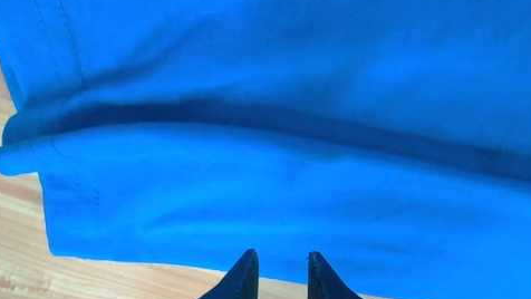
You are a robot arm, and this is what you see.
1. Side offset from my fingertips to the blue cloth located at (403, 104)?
right 39 millimeters
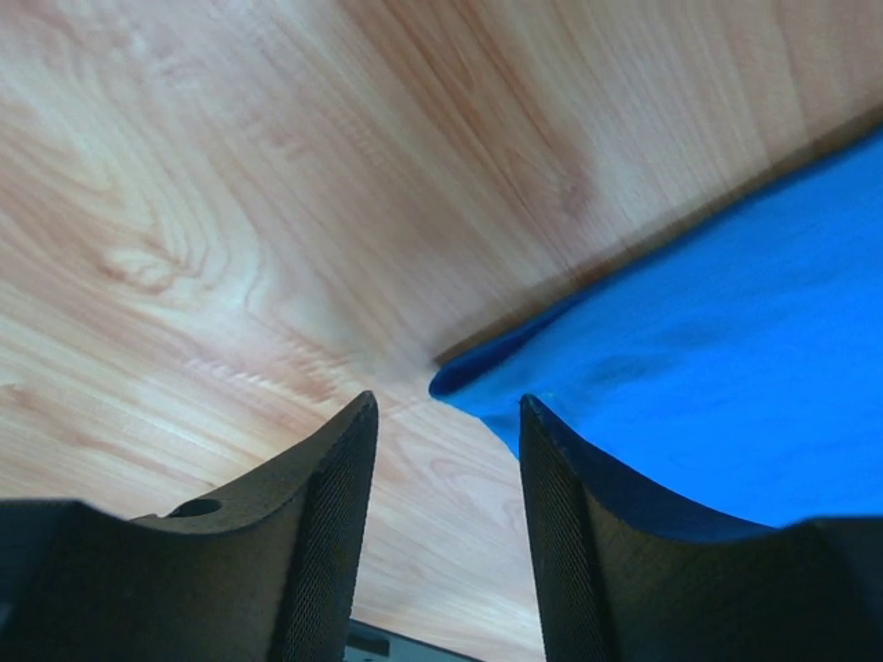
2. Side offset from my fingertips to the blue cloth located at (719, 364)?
right 76 millimeters
